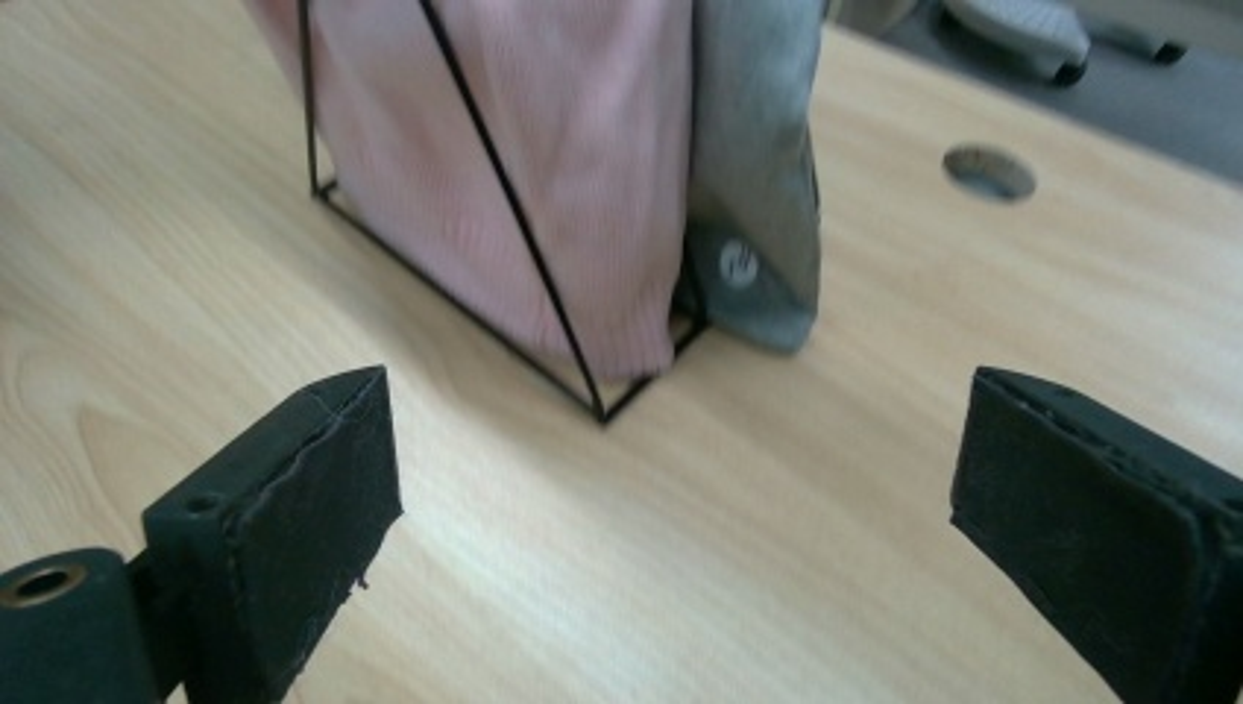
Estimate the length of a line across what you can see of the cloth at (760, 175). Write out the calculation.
True size ≈ 3.8 cm
Opposite edges: (693, 174), (814, 176)
Apparent size = √((814 − 693)² + (176 − 174)²) = 121 px
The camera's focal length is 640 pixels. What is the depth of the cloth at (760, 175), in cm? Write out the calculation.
Depth = focal length × true size ÷ apparent size = 640 × 3.8 ÷ 121 = 20.1 cm
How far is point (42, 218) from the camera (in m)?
0.291
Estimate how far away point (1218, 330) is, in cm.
28.2
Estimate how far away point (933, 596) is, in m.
0.202
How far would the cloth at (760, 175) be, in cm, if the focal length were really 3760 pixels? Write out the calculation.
Depth = focal length × true size ÷ apparent size = 3760 × 3.8 ÷ 121 = 118.1 cm
